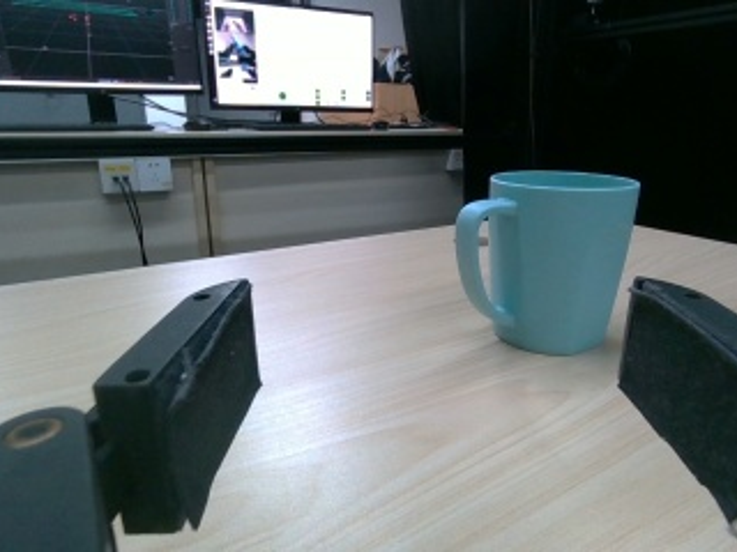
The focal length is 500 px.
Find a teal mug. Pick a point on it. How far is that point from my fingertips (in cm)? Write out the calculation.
Where the fingertips would meet: at (436, 304), depth ~ 11.2 cm
Teal mug: at (558, 258), depth ~ 27.4 cm
Forward = object depth - fingertip depth = 27.4 - 11.2 = 16.2 cm
Right of the fingertips ~ 8.2 cm
Down from the fingertips ~ -1.6 cm
Straight-line distance = sqrt(forward**2 + right**2 + down**2) = sqrt(16.2**2 + 8.2**2 + (-1.6)**2) = 18.2 cm
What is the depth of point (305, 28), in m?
1.627
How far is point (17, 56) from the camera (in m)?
1.354
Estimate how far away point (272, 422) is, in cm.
23.3
